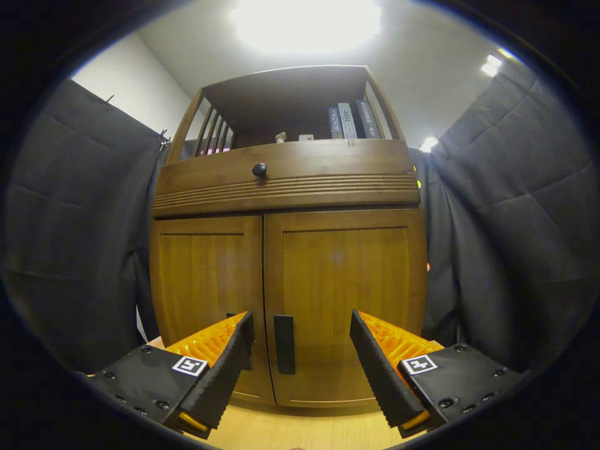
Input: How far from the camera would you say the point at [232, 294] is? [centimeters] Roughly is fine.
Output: 31
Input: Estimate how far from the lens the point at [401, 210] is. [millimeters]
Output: 295
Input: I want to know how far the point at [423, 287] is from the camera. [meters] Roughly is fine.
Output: 0.27
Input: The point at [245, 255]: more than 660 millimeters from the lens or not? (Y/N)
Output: N
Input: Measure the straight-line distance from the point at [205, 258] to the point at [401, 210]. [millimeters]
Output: 345
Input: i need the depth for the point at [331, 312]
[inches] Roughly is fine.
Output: 11
